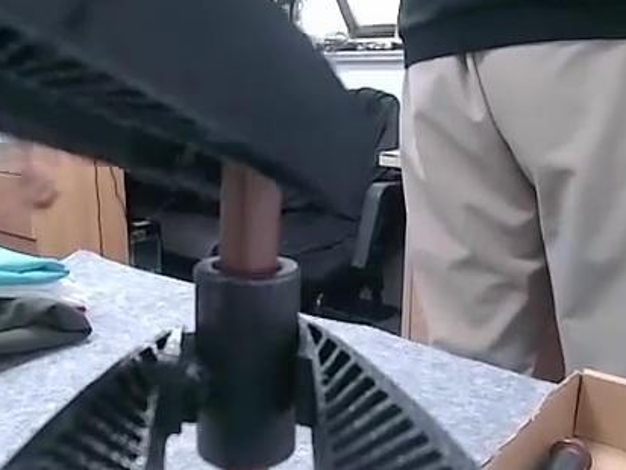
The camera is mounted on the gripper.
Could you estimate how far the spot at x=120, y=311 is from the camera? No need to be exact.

56 cm

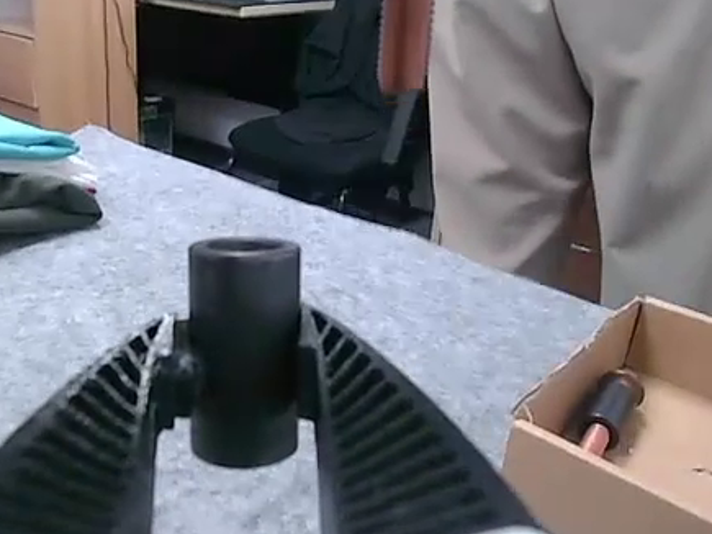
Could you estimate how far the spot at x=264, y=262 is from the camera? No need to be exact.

12 cm

